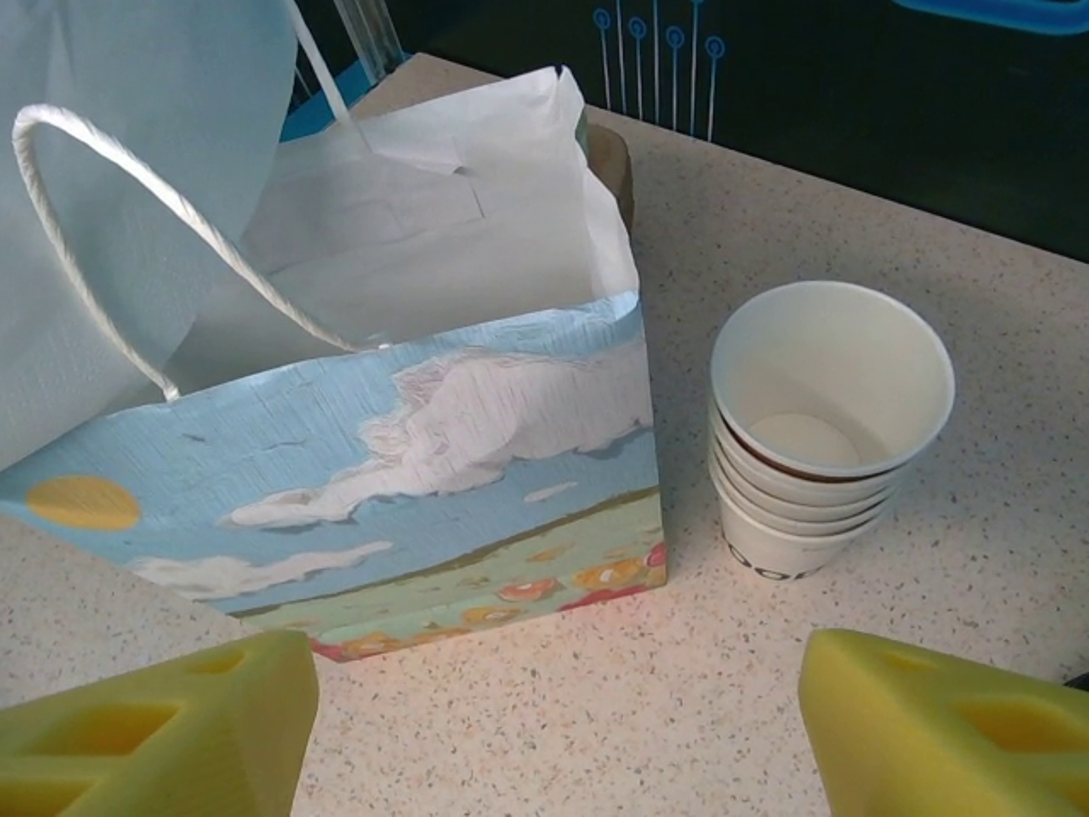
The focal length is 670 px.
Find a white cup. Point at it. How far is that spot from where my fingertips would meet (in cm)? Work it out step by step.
Where the fingertips would meet: at (556, 662), depth ≈ 9.3 cm
White cup: at (834, 383), depth ≈ 30.9 cm
Forward = object depth - fingertip depth = 30.9 - 9.3 = 21.6 cm
Right of the fingertips ≈ 13.3 cm
Down from the fingertips ≈ -4.9 cm
Total distance = √(forward² + right² + down²) = √(21.6² + 13.3² + (-4.9)²) = 25.8 cm
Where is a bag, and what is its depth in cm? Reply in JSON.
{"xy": [444, 480], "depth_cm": 22.8}
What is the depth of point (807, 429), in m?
0.333
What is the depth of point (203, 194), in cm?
19.1
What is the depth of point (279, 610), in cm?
31.1
